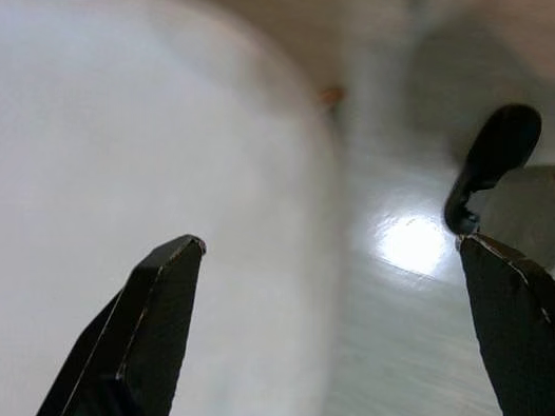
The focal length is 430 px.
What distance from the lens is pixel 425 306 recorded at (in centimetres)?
63.9

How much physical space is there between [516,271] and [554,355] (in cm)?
1.8

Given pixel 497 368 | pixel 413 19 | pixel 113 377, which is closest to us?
pixel 113 377

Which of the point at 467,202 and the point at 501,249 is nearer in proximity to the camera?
the point at 501,249

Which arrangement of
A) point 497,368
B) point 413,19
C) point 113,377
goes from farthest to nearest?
point 413,19
point 497,368
point 113,377

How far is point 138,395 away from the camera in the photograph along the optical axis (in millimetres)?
75

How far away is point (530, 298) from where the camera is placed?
7.8 cm

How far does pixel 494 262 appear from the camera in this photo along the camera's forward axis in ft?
0.304

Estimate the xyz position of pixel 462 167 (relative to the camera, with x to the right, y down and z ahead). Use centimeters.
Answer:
(25.9, -5.6, 58.6)

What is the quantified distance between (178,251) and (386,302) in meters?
0.601

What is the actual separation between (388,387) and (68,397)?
2.255ft

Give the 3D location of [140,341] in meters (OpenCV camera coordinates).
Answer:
(-0.024, 0.023, 0.077)

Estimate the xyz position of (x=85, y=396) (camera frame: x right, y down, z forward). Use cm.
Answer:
(-2.9, 2.9, 6.7)

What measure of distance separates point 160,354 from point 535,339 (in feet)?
0.231

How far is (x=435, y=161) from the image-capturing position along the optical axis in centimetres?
58.7

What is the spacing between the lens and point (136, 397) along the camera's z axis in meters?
0.075

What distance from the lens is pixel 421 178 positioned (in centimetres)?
60.1

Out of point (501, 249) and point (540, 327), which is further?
point (501, 249)

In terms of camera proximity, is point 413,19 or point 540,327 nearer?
point 540,327

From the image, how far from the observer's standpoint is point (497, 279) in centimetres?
9.1

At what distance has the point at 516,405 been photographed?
0.268 feet

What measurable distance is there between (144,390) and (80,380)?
12mm

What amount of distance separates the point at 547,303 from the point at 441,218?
0.567m
